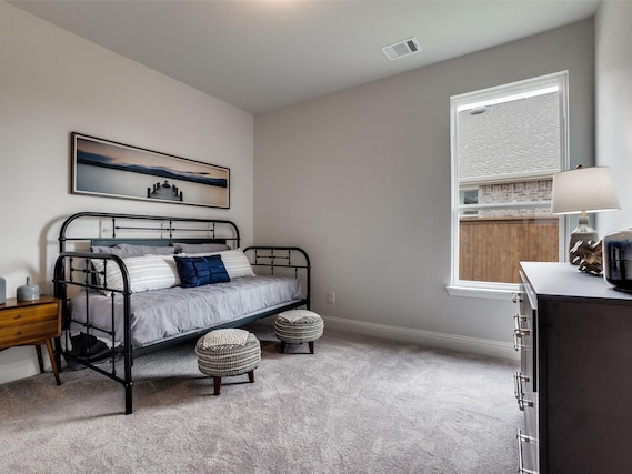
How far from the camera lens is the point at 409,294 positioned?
3.24 m

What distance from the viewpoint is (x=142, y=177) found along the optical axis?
310 centimetres

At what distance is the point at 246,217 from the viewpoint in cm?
423

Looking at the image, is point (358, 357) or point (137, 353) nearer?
point (137, 353)

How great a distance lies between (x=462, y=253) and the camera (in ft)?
10.2

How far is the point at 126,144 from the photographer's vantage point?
9.62 feet

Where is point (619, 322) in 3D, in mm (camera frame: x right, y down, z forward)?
(638, 181, 710)

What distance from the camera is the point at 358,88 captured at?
3.53 meters

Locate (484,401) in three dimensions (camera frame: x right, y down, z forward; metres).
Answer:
(1.05, 1.03, 2.07)

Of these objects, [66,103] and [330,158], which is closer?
[66,103]

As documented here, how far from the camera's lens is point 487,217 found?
2995mm

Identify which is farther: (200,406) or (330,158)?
(330,158)

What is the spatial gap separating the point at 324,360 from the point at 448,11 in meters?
2.81

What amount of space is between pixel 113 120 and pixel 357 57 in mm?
2268

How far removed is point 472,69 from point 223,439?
3404 mm

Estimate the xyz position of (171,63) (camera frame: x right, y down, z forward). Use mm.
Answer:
(-1373, -1643, 3035)

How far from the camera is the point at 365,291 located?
3.49 m

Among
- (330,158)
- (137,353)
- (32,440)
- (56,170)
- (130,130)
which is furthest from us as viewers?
(330,158)

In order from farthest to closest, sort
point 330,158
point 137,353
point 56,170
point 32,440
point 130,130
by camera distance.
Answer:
1. point 330,158
2. point 130,130
3. point 56,170
4. point 137,353
5. point 32,440

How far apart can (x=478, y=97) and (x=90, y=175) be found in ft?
11.4

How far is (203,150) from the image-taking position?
145 inches

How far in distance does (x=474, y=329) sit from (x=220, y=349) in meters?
2.20

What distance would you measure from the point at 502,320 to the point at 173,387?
2647 millimetres
